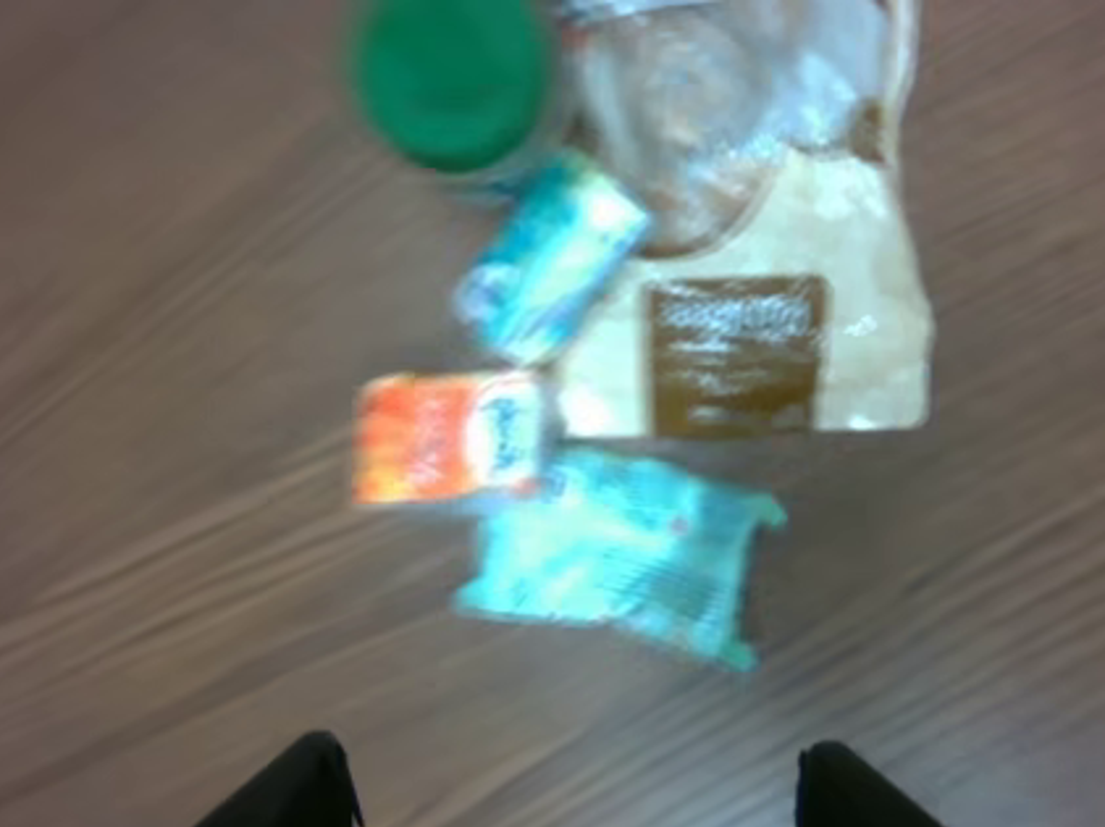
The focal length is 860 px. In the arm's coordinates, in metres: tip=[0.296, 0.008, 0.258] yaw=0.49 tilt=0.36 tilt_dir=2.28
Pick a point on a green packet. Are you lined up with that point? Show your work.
Green packet: pixel (618, 552)
Going straight down, the gripper lands at: (649, 508)
Error right in the picture ≈ -0.012 m
Error up in the picture ≈ -0.018 m
Picture right, in the arm's axes = (cos(yaw), sin(yaw)) = (cos(0.49), sin(0.49)) = (0.882, 0.471)
Picture up, in the arm's axes = (-sin(yaw), cos(yaw)) = (-0.471, 0.882)
Move = error right × picture right + error up × picture up = -0.012 × (0.882, 0.471) + (-0.018) × (-0.471, 0.882) = (-0.002, -0.022) m
Target = tip + move = (0.296, 0.008) + (-0.002, -0.022) = (0.294, -0.014) m
Length of the move = √((-0.002)² + (-0.022)²) = 0.022 m
Lined up (within 0.02 m)? 0.022 ≥ 0.02, so no
